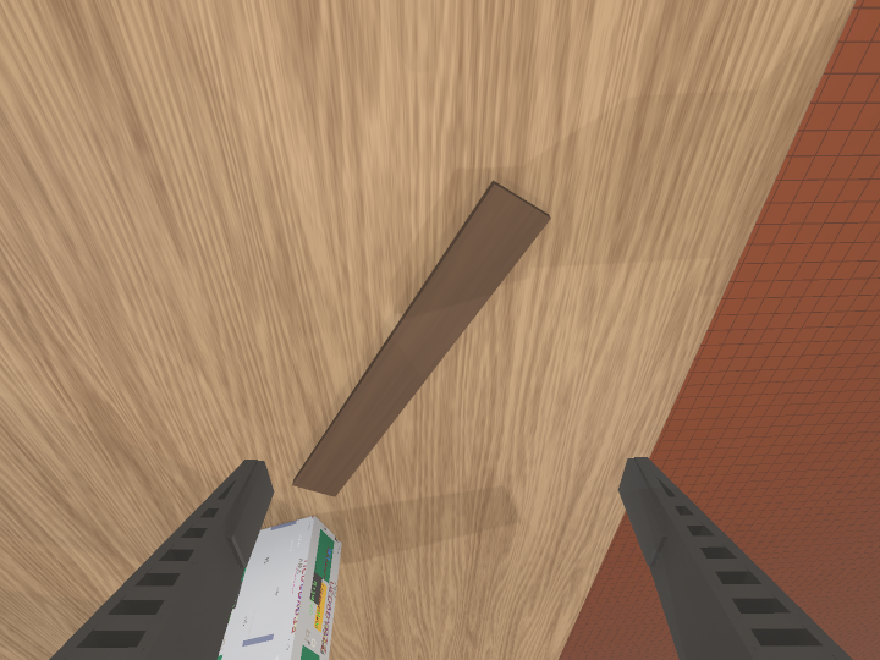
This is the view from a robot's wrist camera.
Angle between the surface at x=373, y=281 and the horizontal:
0 degrees
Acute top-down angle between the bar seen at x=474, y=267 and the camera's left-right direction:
59 degrees
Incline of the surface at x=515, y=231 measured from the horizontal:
0 degrees
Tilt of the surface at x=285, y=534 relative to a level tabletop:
90 degrees
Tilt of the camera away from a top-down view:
37 degrees
